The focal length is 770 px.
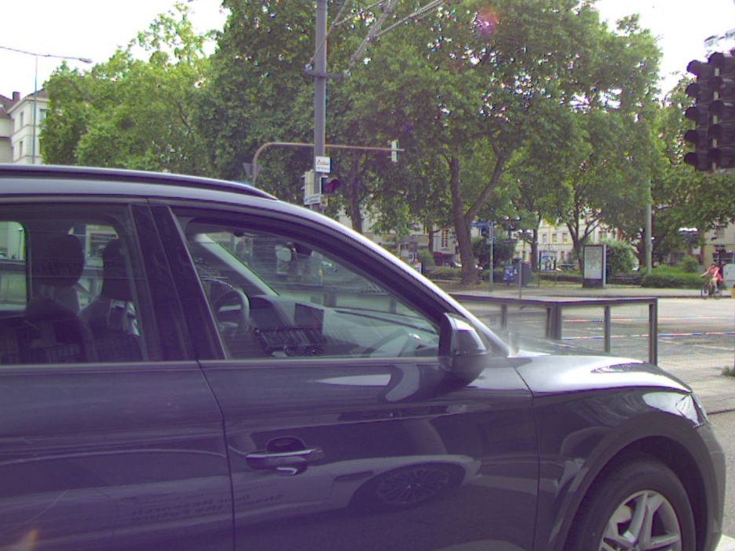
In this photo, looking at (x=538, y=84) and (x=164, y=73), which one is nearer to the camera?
(x=538, y=84)

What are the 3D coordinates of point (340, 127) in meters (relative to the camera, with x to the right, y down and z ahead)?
(-1.52, -7.63, 41.09)

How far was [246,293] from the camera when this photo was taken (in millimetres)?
3646

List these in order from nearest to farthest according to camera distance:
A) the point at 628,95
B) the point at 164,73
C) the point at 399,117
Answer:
1. the point at 399,117
2. the point at 628,95
3. the point at 164,73

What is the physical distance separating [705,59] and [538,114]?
2731 cm

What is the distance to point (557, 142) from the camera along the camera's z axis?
3678 centimetres

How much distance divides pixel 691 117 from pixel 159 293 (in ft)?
30.3

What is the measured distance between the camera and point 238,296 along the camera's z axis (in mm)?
3858

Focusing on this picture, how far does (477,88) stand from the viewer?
3925 centimetres

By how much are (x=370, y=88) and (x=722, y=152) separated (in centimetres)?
2794

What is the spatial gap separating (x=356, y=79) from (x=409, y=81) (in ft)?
12.4

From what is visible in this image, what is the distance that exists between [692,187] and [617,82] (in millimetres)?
37842

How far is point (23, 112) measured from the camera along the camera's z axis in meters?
75.0

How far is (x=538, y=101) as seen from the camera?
3577cm

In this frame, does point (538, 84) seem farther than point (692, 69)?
Yes

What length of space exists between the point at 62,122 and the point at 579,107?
40.0 m

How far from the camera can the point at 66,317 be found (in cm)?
276

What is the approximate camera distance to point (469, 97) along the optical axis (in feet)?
113

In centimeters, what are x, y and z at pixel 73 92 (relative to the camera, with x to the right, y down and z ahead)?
(-2503, -1491, 6296)

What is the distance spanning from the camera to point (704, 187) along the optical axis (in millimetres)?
74318

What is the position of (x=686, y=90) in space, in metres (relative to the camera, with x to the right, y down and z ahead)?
(3.85, -2.18, 9.69)

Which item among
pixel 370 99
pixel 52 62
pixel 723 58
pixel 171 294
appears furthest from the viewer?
pixel 52 62

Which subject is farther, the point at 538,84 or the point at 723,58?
the point at 538,84
